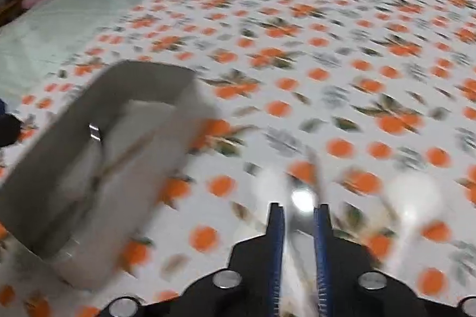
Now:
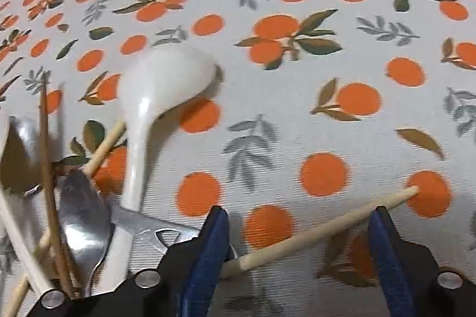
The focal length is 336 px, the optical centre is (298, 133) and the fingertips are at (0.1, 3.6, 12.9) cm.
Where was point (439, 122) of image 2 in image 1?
out of view
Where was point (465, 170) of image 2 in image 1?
out of view
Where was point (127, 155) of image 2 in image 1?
[392, 245]
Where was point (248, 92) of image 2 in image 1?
[465, 222]
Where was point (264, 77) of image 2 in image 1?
[475, 214]
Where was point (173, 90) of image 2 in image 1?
[428, 210]
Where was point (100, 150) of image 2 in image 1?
[365, 232]
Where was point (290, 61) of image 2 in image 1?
out of view
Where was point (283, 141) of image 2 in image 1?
out of view
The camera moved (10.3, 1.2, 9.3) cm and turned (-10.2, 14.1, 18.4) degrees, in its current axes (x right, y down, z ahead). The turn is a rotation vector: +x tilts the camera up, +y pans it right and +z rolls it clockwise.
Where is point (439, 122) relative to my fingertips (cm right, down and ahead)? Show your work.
Match in image 1: out of view, so can't triangulate
Depth by eye ≈ 15.3 cm
Right of the camera ≈ 6.9 cm
Down from the camera ≈ -0.5 cm
Offset = (right, down, depth) − fingertips = (6.9, -0.5, 15.3) − (0.1, 3.6, 12.9) = (6.8, -4.1, 2.4) cm
Would the fingertips close on that exact spot? no
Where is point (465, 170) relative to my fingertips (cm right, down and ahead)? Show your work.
Match in image 1: out of view, so can't triangulate
Depth by eye ≈ 13.8 cm
Right of the camera ≈ 7.6 cm
Down from the camera ≈ 1.7 cm
Offset = (right, down, depth) − fingertips = (7.6, 1.7, 13.8) − (0.1, 3.6, 12.9) = (7.5, -1.9, 0.9) cm
Would the fingertips close on that exact spot? no
